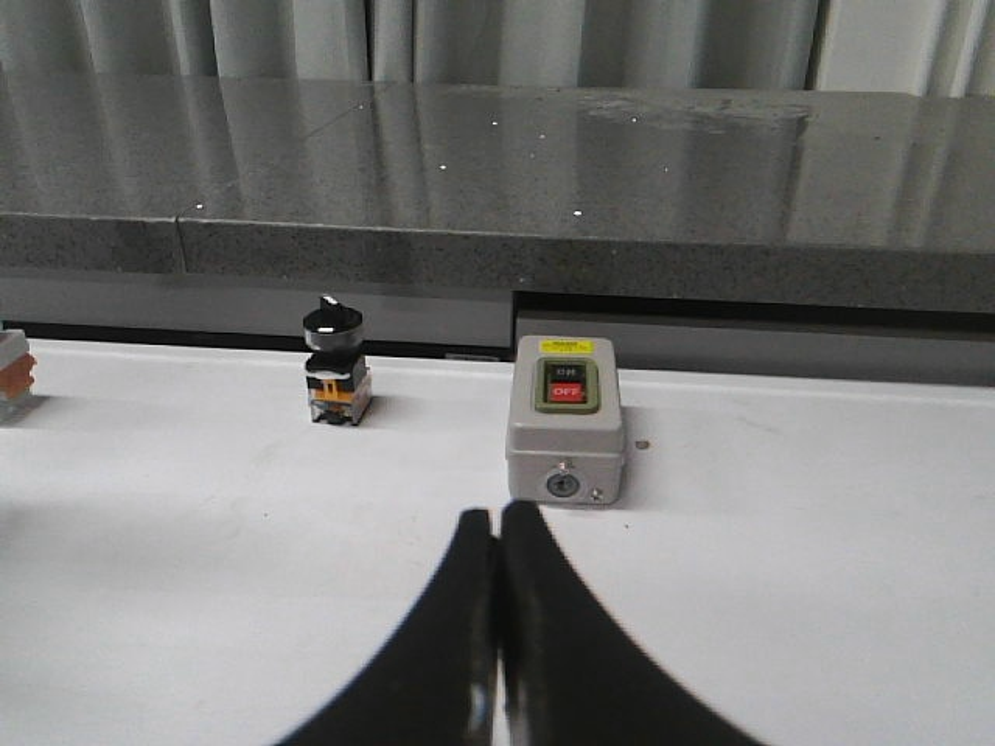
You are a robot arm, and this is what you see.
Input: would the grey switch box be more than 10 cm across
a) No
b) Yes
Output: a
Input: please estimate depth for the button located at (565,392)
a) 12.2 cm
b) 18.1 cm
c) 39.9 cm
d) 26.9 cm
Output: c
